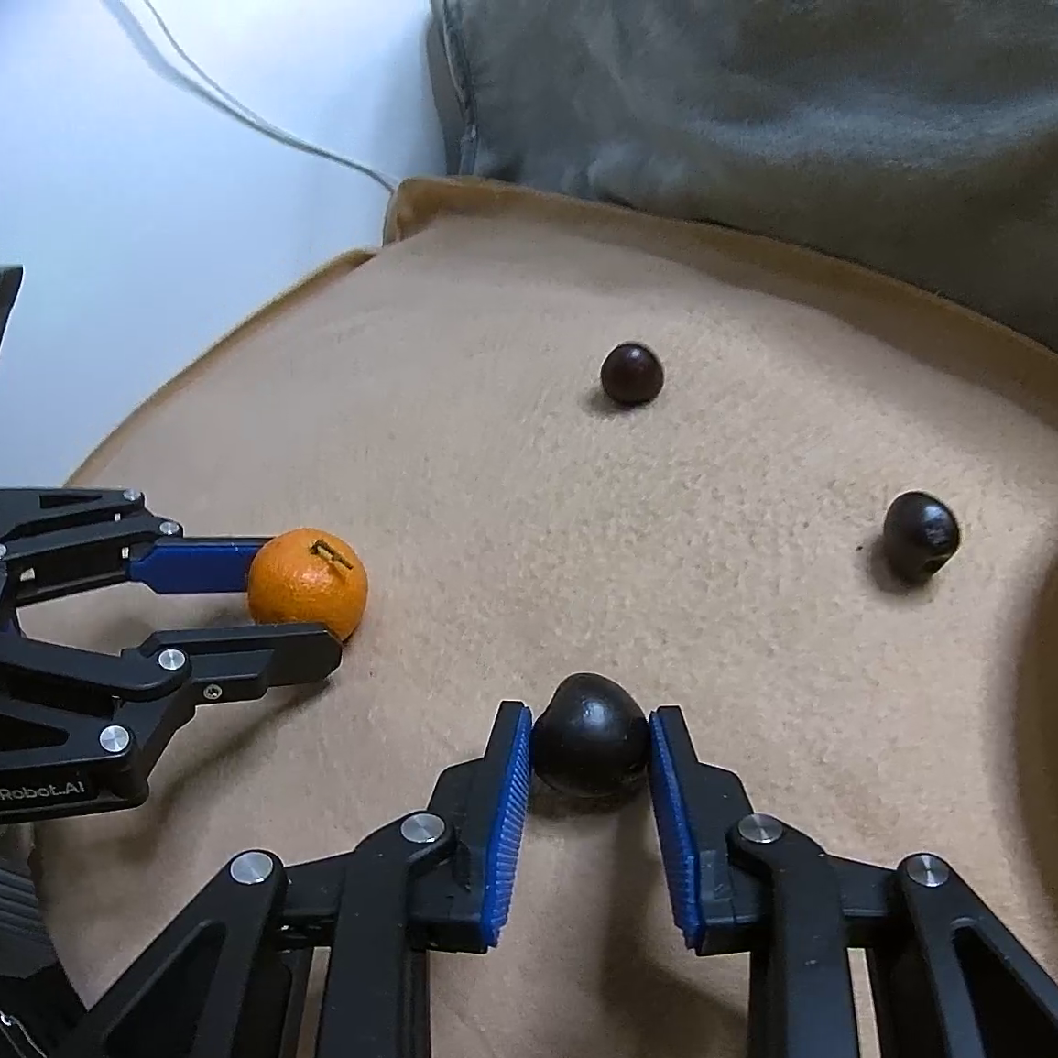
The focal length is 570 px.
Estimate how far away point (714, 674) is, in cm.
13.9
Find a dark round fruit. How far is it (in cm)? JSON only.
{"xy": [591, 734], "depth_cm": 11.2}
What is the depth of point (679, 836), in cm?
7.9
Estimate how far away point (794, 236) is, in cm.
21.5
